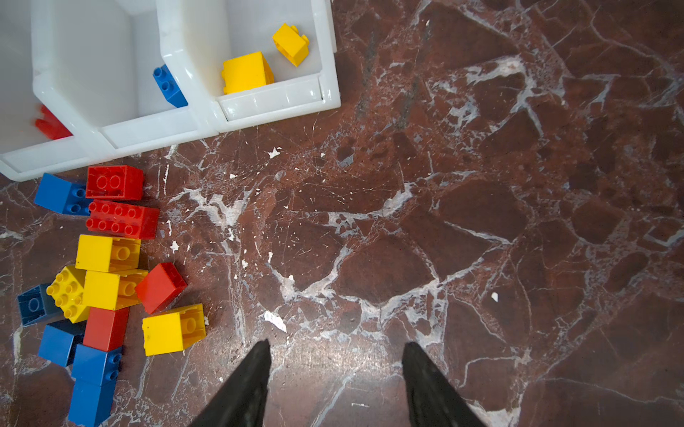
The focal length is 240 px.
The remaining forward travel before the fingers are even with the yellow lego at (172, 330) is 9.1 cm.
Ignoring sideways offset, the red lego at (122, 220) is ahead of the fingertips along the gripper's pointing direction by 16.2 cm.
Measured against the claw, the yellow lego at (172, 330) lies left.
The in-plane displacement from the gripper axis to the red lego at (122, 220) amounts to 21.7 cm to the left and 3.0 cm down.
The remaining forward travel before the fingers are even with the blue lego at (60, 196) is 17.2 cm.
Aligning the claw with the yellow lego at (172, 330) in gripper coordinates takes 14.5 cm to the left and 9.9 cm down.
